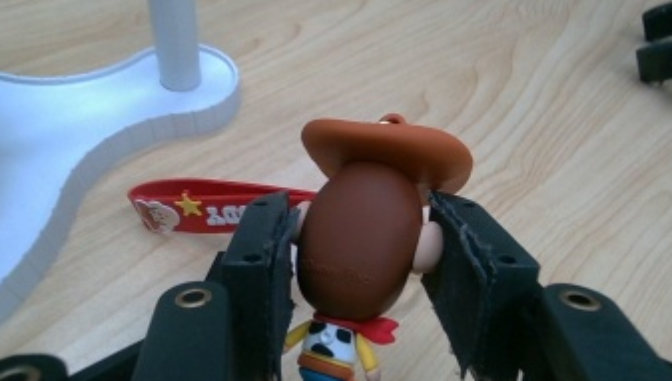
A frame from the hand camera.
<question>I'd like the distance from the camera to the spot at <170, 208>. Report lengths in inches. Just the number.</question>
<answer>6</answer>
<question>In this image, which is closer: the spot at <274, 20> or the spot at <10, 54>?</question>
<answer>spot at <10, 54></answer>
<question>How far does the spot at <274, 20> sit from the spot at <170, 208>? Report lengths in inches. Just the number.</question>
<answer>7</answer>
<question>Between the spot at <50, 318> and the spot at <533, 6>, which is nearer the lens?</question>
<answer>spot at <50, 318></answer>
<question>From this vantage point, how far off is the spot at <52, 204>? Report lengths in inches. Just the number.</question>
<answer>6</answer>
<question>Are the camera and the spot at <26, 220> separated by more than 7.6in?</question>
<answer>No</answer>
<question>Estimate the true distance between the spot at <10, 54> and the spot at <26, 220>. Report lengths in inches. Just the number.</question>
<answer>5</answer>
<question>I need the actual distance from the spot at <52, 204> to the spot at <533, 6>, not the on-screen one. Report lengths in inches. Just the number.</question>
<answer>14</answer>
